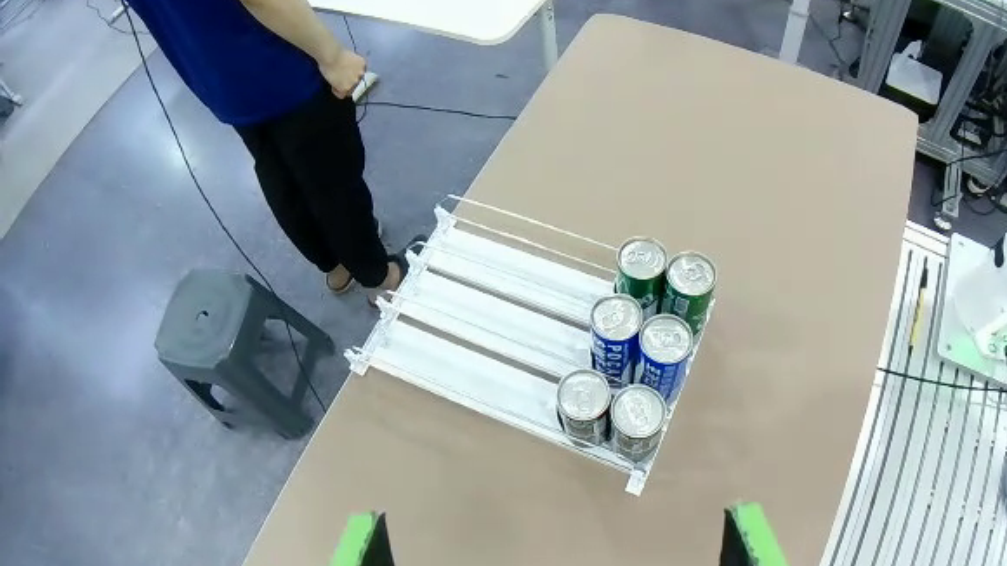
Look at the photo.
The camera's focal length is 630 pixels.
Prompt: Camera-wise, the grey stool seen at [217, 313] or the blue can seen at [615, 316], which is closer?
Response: the blue can

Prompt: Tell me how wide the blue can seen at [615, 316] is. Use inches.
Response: 1.7 in

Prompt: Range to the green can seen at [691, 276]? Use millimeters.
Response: 613 mm

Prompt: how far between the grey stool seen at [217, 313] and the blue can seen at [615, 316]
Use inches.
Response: 45.3 in

